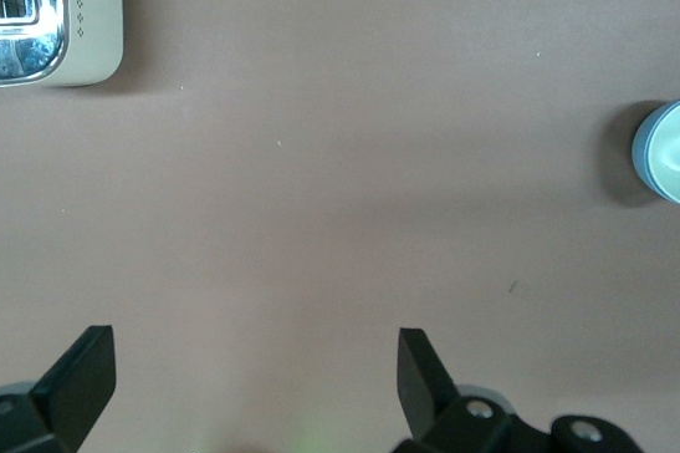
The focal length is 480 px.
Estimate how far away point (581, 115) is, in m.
0.610
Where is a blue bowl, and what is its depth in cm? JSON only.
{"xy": [657, 144], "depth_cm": 57.0}
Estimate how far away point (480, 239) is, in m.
0.640
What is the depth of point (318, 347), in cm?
66.8
